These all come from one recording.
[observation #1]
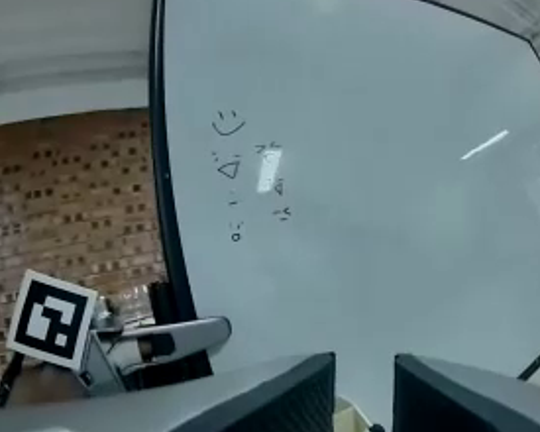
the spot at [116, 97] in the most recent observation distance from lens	1.77 m.
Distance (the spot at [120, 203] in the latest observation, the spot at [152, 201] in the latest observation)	0.17 m.
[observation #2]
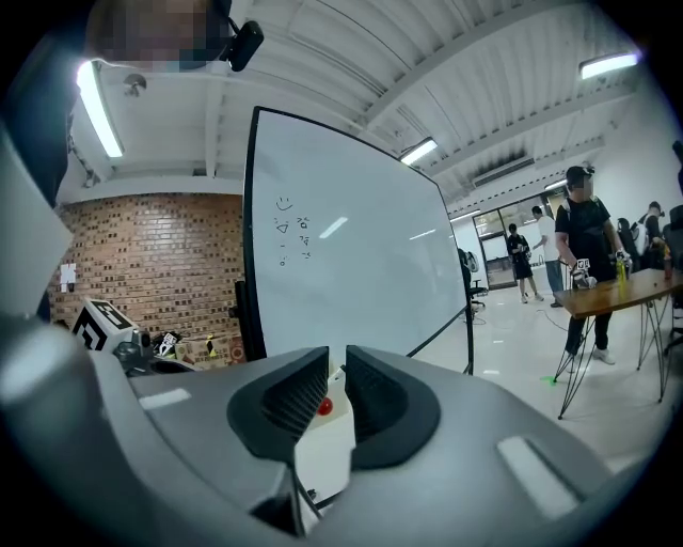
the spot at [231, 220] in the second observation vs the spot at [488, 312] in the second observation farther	The spot at [488, 312] in the second observation.
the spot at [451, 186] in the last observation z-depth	2.72 m.
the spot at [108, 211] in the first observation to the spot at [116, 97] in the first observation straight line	0.70 m.
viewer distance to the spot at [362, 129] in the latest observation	1.28 m.
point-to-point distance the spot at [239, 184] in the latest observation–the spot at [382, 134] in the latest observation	1.82 m.
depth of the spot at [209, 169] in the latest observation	1.34 m.
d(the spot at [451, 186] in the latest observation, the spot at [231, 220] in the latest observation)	3.87 m.
